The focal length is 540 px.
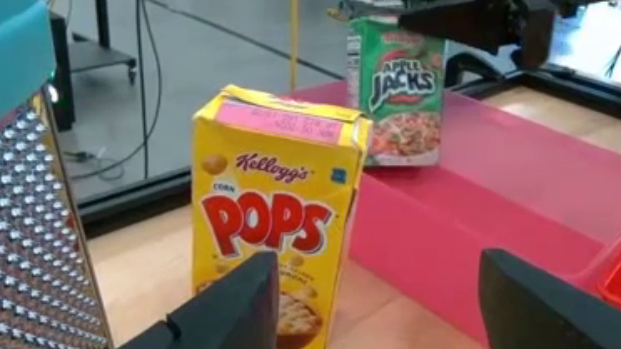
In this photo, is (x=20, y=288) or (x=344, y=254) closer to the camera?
(x=20, y=288)

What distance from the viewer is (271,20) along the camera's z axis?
420.9 cm

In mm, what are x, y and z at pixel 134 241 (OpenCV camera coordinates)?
(-116, 44, 360)

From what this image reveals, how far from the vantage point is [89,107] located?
2.649 m

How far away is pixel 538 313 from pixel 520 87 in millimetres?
705

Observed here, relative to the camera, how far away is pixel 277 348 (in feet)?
0.931

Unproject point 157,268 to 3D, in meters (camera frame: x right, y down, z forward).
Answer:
(-0.094, 0.058, 0.338)

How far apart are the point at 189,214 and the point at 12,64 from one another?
1.003ft

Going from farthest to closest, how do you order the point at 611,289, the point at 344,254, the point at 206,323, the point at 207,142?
the point at 611,289 > the point at 344,254 > the point at 207,142 > the point at 206,323

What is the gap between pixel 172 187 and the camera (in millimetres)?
388

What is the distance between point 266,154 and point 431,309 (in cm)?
15.6

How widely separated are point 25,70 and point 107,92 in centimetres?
292.4

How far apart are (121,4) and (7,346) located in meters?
4.085

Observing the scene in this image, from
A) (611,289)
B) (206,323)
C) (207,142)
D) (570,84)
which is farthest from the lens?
(570,84)

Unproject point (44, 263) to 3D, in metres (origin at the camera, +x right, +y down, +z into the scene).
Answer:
(-0.055, 0.018, 0.113)

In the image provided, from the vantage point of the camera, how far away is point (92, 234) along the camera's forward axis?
356 mm

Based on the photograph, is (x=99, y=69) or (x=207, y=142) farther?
(x=99, y=69)

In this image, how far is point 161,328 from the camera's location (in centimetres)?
7.4

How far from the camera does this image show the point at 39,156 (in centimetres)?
10.9

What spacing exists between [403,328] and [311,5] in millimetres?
4928

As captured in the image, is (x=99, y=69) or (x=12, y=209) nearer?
(x=12, y=209)

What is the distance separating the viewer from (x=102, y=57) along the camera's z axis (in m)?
2.992

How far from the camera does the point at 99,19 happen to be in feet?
10.605
